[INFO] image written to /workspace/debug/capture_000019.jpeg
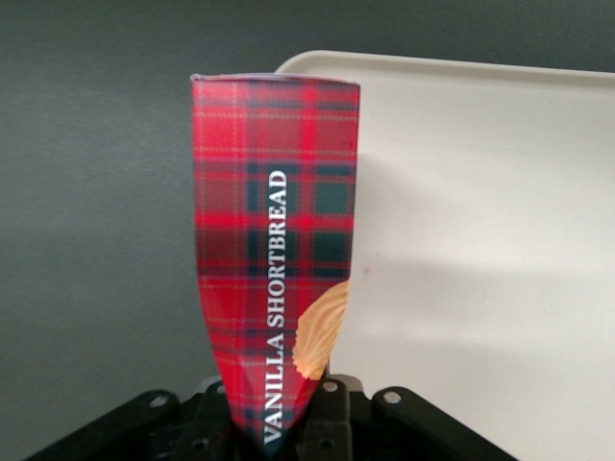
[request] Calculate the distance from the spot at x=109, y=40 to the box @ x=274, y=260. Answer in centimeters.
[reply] roughly 21.4 cm
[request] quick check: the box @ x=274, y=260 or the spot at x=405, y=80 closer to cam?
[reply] the box @ x=274, y=260
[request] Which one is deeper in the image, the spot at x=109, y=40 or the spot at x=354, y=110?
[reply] the spot at x=109, y=40
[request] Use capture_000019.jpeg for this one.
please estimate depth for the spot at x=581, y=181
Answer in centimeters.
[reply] roughly 24.1 cm
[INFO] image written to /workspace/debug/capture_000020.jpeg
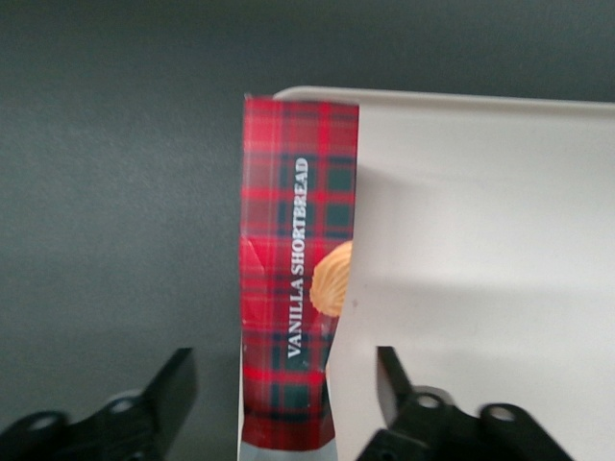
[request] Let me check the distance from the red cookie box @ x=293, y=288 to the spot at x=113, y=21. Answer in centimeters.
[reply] roughly 21.4 cm
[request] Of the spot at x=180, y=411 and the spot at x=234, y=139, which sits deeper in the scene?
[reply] the spot at x=234, y=139
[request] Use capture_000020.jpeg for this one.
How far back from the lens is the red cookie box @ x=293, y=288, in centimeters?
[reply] roughly 12.2 cm
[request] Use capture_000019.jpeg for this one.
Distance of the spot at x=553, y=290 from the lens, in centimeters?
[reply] roughly 24.5 cm
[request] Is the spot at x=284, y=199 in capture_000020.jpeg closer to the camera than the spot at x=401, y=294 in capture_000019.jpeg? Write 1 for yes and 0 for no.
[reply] 1
